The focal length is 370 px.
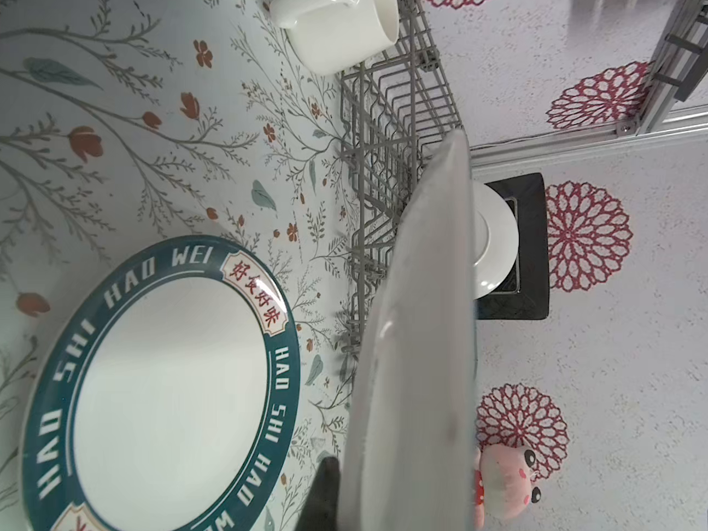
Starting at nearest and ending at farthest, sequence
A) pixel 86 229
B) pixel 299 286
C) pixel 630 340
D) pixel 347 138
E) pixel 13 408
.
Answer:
pixel 13 408 → pixel 86 229 → pixel 299 286 → pixel 347 138 → pixel 630 340

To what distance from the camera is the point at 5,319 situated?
0.478 ft

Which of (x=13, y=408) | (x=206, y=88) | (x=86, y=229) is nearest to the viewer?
(x=13, y=408)

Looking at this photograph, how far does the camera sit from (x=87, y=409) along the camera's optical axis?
0.543 ft

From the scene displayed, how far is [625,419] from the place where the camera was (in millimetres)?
624

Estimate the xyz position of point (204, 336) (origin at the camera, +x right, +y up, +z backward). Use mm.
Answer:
(-88, -39, -221)

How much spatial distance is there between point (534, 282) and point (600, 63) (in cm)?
30.6

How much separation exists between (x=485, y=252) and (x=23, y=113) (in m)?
0.489

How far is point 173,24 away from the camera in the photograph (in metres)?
0.218

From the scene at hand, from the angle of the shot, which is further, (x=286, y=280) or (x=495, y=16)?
(x=495, y=16)

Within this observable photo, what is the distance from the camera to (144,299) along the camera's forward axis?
0.627ft

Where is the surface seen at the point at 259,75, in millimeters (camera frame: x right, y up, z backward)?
(-72, 136, -284)

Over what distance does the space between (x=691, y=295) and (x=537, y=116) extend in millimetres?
392

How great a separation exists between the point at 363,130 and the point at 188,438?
1.131 ft

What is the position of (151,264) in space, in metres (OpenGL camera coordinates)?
(-0.100, 0.000, -0.187)

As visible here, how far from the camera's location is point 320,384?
0.341m

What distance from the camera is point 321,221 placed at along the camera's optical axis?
1.166 feet

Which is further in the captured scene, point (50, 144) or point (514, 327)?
point (514, 327)

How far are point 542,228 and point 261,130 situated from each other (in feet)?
1.418

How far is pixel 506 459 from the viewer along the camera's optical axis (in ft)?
2.100

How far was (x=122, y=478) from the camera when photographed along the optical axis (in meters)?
0.177

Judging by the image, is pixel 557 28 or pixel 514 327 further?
pixel 514 327

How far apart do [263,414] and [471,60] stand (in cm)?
50.6
